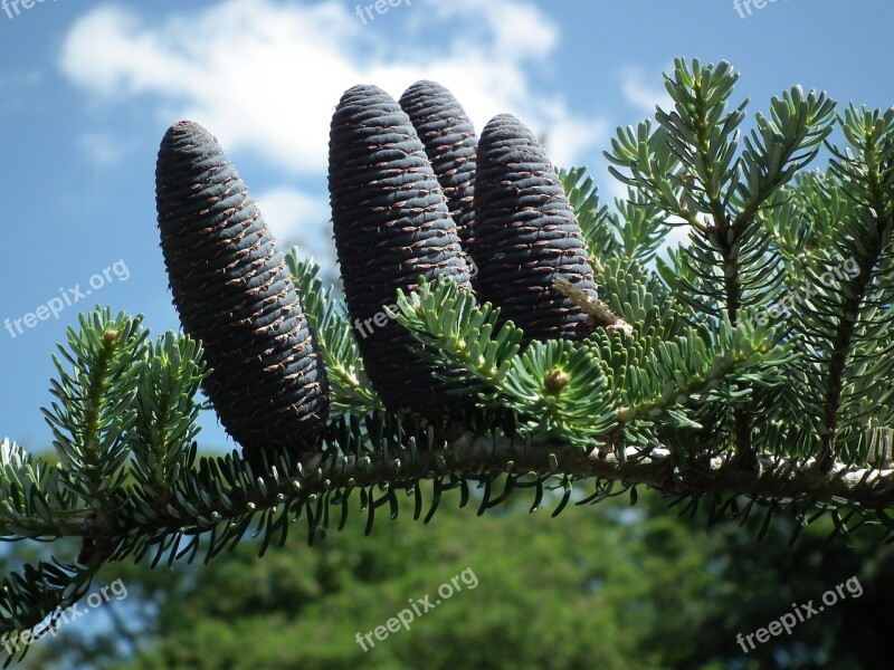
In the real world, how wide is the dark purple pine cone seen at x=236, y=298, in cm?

3.2 cm.

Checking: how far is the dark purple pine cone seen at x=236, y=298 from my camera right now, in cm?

41.3 cm.

